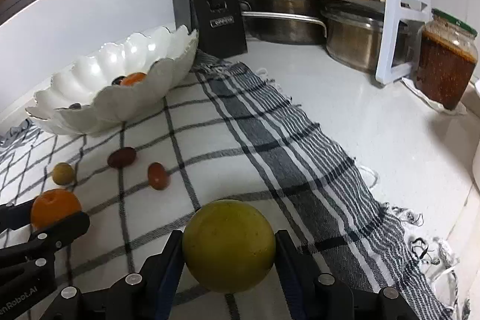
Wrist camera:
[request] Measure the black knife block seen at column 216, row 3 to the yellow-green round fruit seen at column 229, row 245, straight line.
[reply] Approx. 0.371 m
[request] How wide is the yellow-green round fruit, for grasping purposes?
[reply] Approx. 0.044 m
